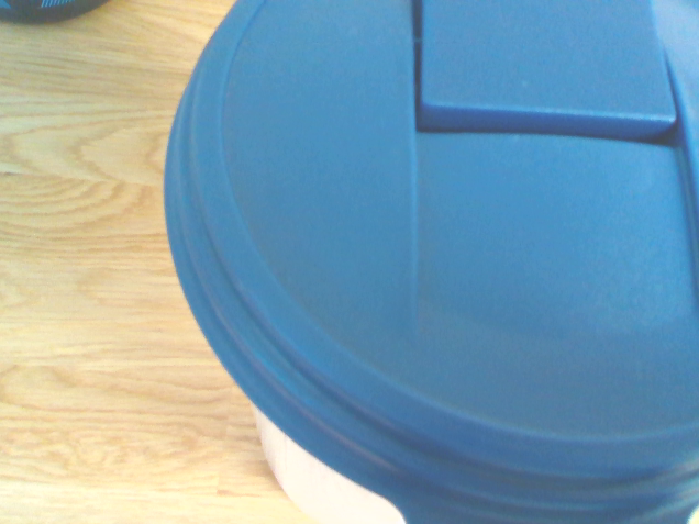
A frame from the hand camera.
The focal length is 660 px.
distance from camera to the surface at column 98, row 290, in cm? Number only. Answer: 32.7
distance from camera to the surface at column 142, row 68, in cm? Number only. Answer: 38.8
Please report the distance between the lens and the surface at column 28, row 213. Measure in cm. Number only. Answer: 34.2
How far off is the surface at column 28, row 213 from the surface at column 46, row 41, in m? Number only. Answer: 0.115
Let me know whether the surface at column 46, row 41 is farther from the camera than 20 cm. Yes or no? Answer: yes
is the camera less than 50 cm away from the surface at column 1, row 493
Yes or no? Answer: yes
